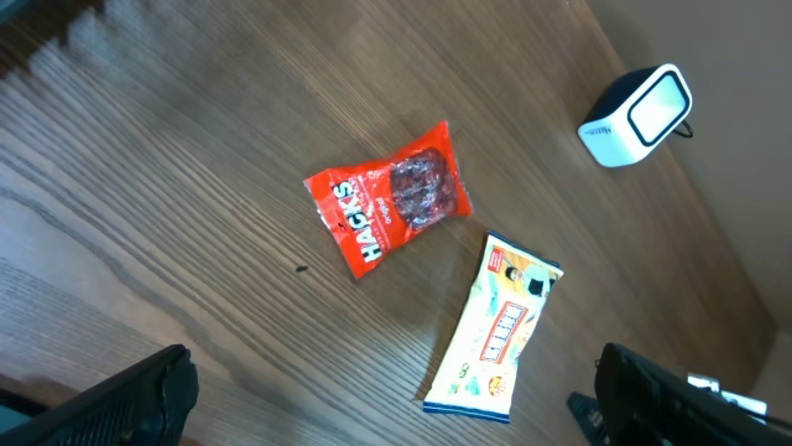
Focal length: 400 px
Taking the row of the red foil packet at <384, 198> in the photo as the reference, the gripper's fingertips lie below it.
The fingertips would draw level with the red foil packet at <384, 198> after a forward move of 0.308 m.
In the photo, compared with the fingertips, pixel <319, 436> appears lower.
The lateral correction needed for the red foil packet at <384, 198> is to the left.
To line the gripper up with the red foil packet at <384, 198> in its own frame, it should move 0.013 m left and 0.085 m down.
